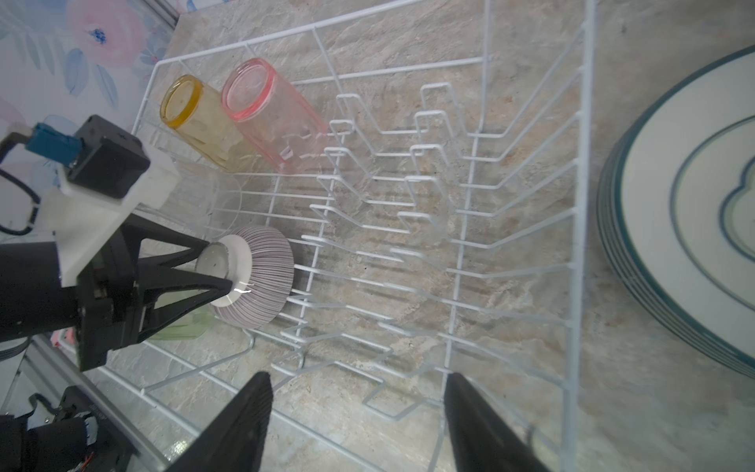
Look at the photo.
Judging by the picture, is the gripper right of the white bracket at 102,212 or left of it?
Answer: right
From the blue plug at 53,142 to the white bracket at 102,212: what is the 3D move in camera-relative left/right, up/down and forward/back? Measure in centimeters.
Answer: right by 0.1, down by 3.2, forward by 2.5
